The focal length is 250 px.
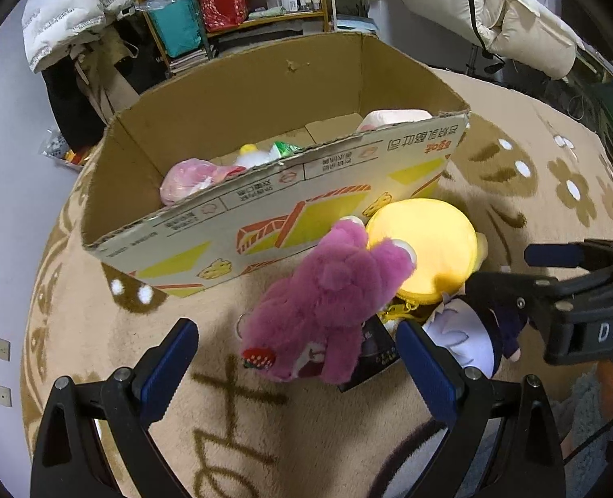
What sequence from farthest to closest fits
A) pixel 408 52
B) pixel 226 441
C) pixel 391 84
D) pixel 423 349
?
pixel 408 52 → pixel 391 84 → pixel 226 441 → pixel 423 349

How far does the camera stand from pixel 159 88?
0.148m

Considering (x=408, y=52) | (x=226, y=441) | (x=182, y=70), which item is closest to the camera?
(x=226, y=441)

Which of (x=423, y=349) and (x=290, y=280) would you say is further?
(x=290, y=280)

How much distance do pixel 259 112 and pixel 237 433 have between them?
28.0cm

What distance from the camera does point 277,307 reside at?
0.130 m

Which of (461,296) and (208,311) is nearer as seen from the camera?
(461,296)

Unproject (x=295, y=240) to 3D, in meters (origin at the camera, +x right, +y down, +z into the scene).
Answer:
(-0.008, -0.006, 0.175)

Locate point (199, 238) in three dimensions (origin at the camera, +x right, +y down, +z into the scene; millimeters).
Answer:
(-58, -6, 125)

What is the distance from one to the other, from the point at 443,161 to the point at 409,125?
0.065 meters

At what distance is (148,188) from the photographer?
191mm

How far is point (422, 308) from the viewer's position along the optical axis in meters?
0.165

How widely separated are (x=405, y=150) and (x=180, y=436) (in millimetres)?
258

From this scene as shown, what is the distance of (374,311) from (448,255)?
69 mm

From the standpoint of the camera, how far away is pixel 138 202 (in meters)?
0.167

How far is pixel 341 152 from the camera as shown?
0.108 metres

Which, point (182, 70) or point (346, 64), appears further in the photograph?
point (182, 70)

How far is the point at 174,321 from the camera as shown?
0.594 ft

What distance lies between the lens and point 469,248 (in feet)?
0.483

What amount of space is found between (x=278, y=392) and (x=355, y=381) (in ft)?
0.181

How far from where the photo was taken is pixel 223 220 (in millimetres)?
121

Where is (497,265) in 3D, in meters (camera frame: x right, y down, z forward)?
(0.174, 0.014, 0.176)

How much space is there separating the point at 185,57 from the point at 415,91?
39.39 inches
